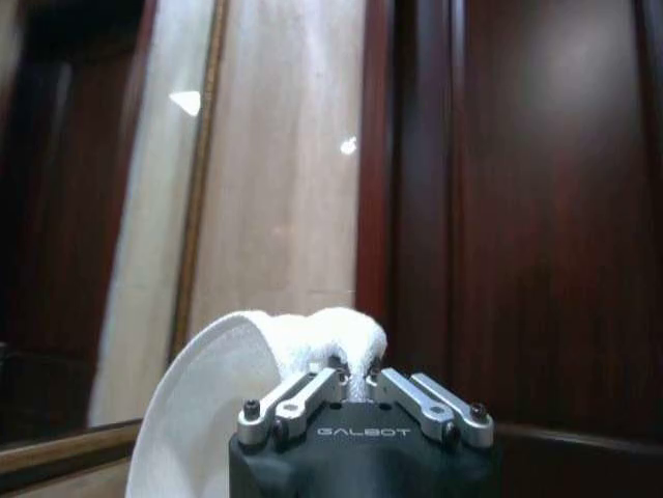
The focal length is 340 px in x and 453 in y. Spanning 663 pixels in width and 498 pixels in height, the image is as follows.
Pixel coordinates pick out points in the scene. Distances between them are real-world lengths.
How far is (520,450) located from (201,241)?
822 mm

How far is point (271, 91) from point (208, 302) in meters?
0.47

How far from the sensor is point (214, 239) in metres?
0.91

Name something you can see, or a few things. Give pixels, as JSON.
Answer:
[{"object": "towel", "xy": [260, 363]}]

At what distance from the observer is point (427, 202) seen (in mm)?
832

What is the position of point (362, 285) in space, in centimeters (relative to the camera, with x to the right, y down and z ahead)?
(5.4, 5.2, 72.8)

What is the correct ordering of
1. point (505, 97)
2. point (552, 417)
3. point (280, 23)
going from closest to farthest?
point (552, 417)
point (505, 97)
point (280, 23)

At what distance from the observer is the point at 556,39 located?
0.80 m

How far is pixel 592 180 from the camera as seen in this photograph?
0.72m

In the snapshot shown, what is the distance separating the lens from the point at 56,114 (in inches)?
37.70

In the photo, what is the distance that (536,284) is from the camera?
0.71m

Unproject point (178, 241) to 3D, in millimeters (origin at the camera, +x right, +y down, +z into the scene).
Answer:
(-433, -26, 918)

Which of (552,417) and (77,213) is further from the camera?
(77,213)

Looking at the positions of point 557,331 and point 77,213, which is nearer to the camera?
point 557,331

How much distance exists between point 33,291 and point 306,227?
0.75 m

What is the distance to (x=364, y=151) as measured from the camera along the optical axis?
78.2 cm

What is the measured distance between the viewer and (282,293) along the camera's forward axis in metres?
0.82

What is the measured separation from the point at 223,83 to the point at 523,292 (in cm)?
88.4
